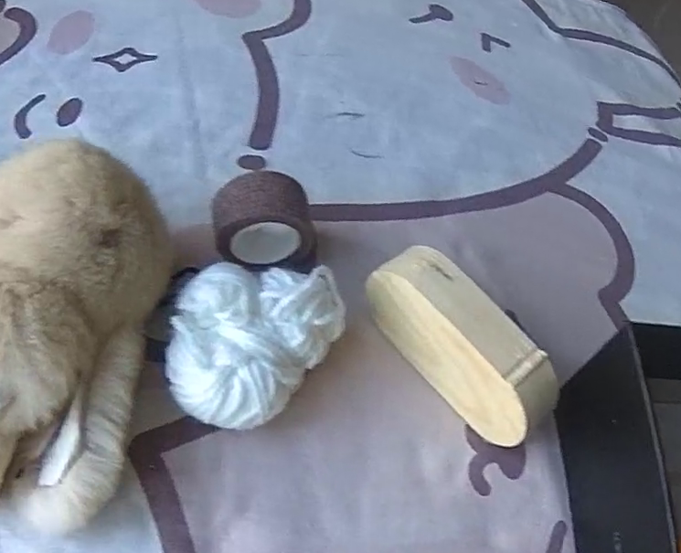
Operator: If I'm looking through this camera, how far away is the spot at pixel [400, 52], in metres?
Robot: 0.438m from the camera.
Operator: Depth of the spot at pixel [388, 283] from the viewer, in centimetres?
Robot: It's 28.3cm away.
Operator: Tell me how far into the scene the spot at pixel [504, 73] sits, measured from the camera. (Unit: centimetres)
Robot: About 44.8cm.
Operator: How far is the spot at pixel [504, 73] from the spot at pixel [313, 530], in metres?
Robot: 0.335m or so.
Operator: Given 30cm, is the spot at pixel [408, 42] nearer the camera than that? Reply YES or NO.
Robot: NO.
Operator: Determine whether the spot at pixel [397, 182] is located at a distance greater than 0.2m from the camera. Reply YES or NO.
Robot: YES.
